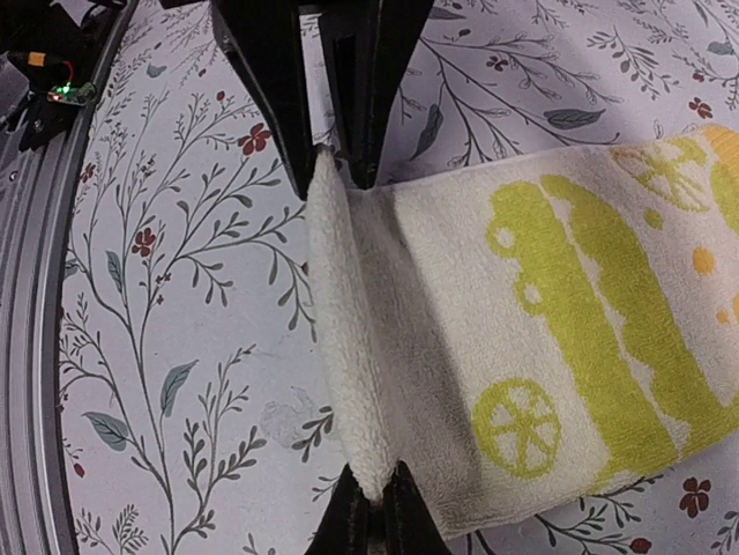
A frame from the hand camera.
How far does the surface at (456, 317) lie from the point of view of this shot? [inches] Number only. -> 5.2
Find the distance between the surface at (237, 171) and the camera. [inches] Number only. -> 7.1
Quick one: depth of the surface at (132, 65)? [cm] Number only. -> 24.5
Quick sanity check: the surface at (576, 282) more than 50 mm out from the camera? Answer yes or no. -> yes
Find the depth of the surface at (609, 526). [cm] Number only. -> 10.3
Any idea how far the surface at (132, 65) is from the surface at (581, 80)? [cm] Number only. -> 31.9
